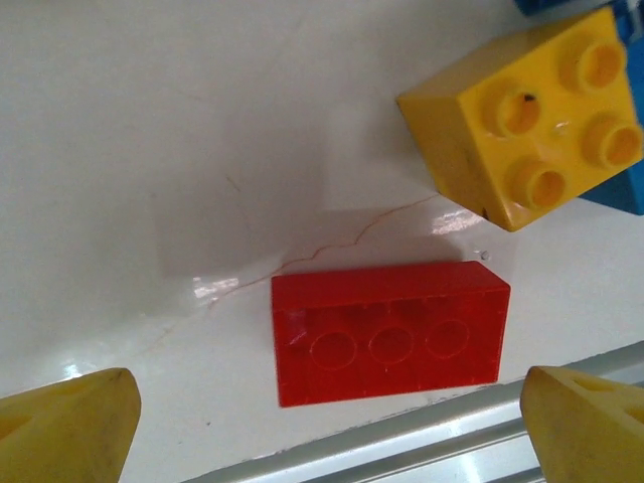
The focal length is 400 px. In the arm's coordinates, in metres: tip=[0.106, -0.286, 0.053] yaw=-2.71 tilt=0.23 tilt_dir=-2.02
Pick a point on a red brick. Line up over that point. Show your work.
Red brick: pixel (387, 332)
Where the gripper would land: (320, 356)
Offset right in the picture: about 0.019 m
Offset up in the picture: about 0.005 m
Picture right, in the arm's axes = (cos(yaw), sin(yaw)) = (cos(-2.71), sin(-2.71)) = (-0.908, -0.418)
Picture up, in the arm's axes = (-sin(yaw), cos(yaw)) = (0.418, -0.908)
Move = offset right * picture right + offset up * picture up = 0.019 * (-0.908, -0.418) + 0.005 * (0.418, -0.908) = (-0.015, -0.012) m
Target = tip + move = (0.106, -0.286) + (-0.015, -0.012) = (0.091, -0.298) m
Distance to move = sqrt((-0.015)^2 + (-0.012)^2) = 0.019 m
Lined up to begin with (within 0.02 m)? 0.019 < 0.02, so yes
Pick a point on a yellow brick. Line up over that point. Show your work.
Yellow brick: pixel (523, 116)
Where the gripper would land: (320, 356)
Offset right in the picture: about 0.037 m
Offset up in the picture: about 0.060 m
Picture right, in the arm's axes = (cos(yaw), sin(yaw)) = (cos(-2.71), sin(-2.71)) = (-0.908, -0.418)
Picture up, in the arm's axes = (-sin(yaw), cos(yaw)) = (0.418, -0.908)
Move = offset right * picture right + offset up * picture up = 0.037 * (-0.908, -0.418) + 0.060 * (0.418, -0.908) = (-0.009, -0.070) m
Target = tip + move = (0.106, -0.286) + (-0.009, -0.070) = (0.097, -0.356) m
Distance to move = sqrt((-0.009)^2 + (-0.070)^2) = 0.071 m
Lined up to begin with (within 0.02 m)? 0.071 >= 0.02, so no
